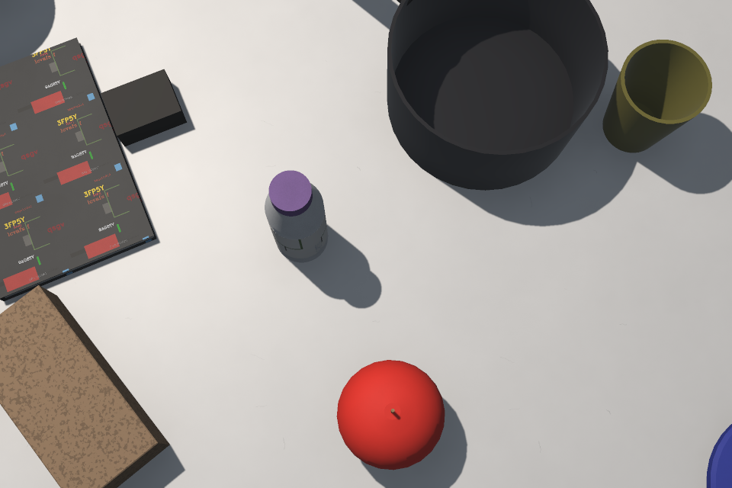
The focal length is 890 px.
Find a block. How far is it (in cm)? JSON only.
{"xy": [143, 107], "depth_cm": 74.2}
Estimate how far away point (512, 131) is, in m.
0.762
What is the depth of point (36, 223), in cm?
73.3
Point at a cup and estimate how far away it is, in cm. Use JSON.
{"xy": [658, 92], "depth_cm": 74.5}
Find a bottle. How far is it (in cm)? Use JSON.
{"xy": [296, 216], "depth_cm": 63.2}
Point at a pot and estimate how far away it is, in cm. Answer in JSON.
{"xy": [492, 85], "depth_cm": 77.3}
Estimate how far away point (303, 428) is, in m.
0.704
